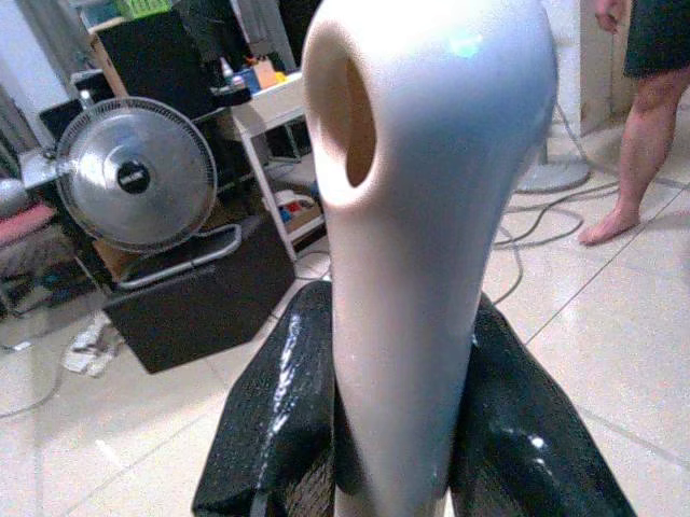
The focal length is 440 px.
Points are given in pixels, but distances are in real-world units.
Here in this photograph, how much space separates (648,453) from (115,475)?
1162mm

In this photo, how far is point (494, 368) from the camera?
0.063 metres

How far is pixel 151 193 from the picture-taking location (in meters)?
1.174

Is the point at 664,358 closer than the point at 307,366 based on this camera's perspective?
No

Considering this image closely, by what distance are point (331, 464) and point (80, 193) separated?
4.319 ft

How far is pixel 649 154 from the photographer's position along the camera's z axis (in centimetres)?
120.1

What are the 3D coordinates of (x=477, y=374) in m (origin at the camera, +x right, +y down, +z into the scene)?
(0.019, 0.017, 0.063)

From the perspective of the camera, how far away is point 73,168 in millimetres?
1146

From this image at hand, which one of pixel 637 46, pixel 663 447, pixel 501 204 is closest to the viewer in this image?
pixel 501 204

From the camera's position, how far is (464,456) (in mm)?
63

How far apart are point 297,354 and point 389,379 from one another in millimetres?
14

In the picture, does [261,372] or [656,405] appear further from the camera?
[656,405]

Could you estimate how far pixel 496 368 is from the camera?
0.063 metres

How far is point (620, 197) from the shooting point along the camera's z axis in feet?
4.252

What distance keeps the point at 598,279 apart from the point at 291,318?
1.304m

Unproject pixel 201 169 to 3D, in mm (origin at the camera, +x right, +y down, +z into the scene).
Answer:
(-402, -243, 1196)

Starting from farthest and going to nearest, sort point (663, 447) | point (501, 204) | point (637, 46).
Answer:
point (637, 46) → point (663, 447) → point (501, 204)

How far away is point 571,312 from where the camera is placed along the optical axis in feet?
3.629

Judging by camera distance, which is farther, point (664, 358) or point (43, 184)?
point (43, 184)

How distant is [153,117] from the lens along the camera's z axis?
1161mm

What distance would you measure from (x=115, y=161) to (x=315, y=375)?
127.3 centimetres

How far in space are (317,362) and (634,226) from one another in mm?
1537

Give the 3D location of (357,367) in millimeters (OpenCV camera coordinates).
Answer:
(1, 15, 60)
